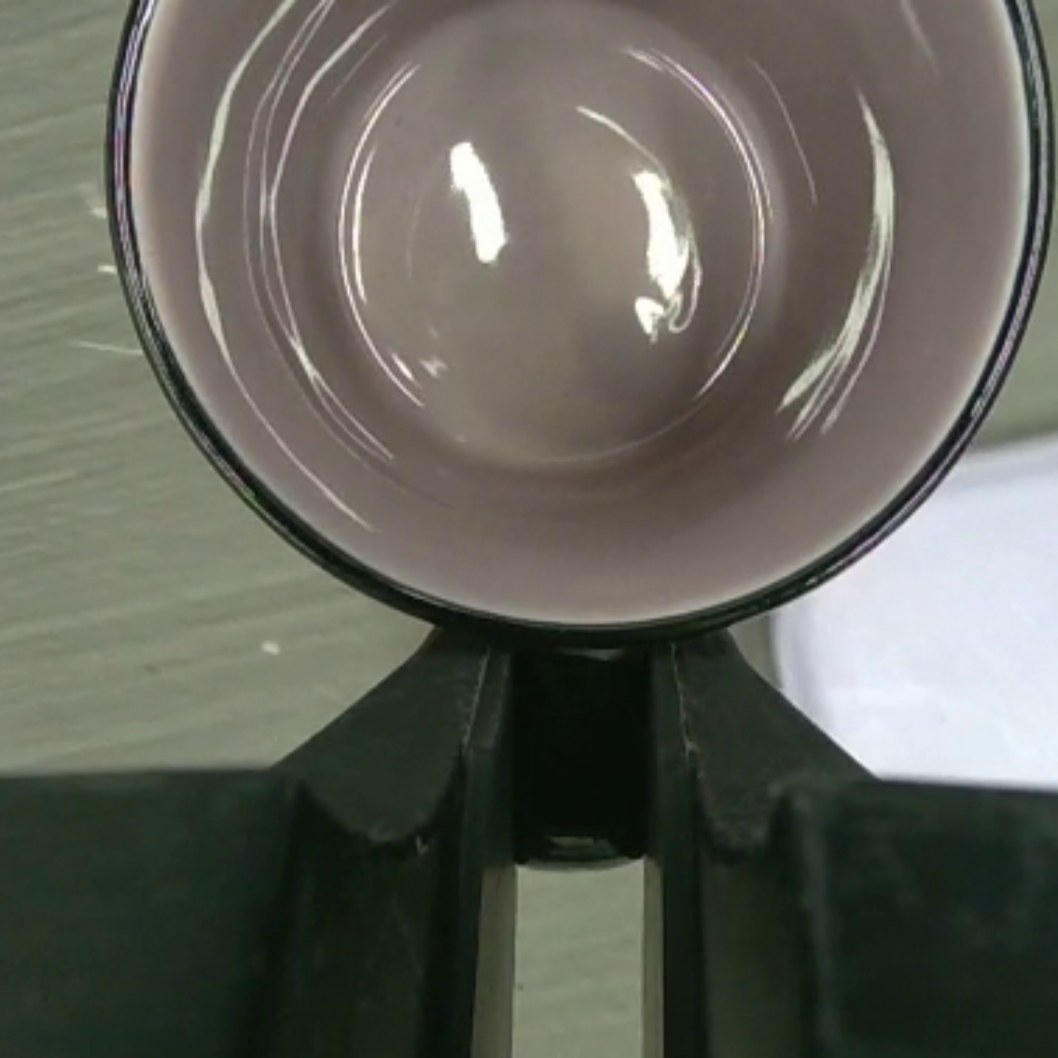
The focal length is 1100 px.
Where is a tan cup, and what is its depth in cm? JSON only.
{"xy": [580, 149], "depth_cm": 13.6}
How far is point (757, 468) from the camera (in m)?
0.124
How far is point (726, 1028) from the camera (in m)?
0.061
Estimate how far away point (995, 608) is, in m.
0.235
